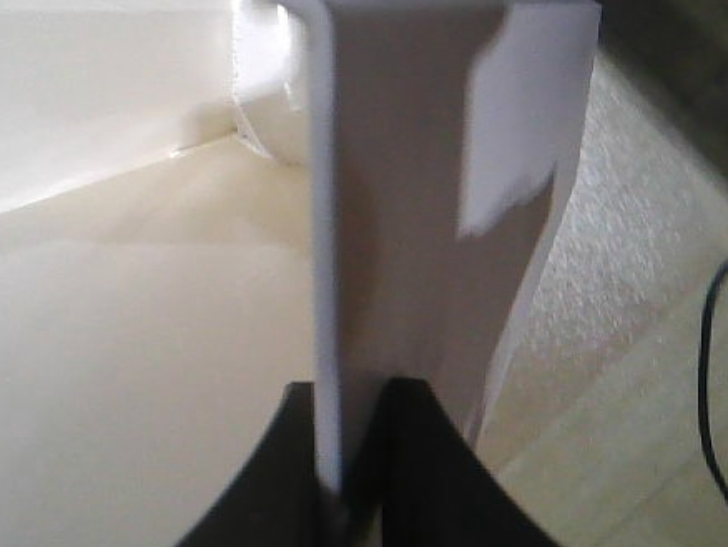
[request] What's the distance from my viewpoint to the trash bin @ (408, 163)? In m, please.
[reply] 0.130 m
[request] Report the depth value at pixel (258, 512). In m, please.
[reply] 0.083 m
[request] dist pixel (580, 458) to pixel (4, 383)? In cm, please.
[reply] 61.6 cm
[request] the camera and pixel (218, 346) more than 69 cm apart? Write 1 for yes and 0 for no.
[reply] 0
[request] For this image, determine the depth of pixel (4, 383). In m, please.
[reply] 0.306 m
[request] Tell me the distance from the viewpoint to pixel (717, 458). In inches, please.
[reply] 31.4 in
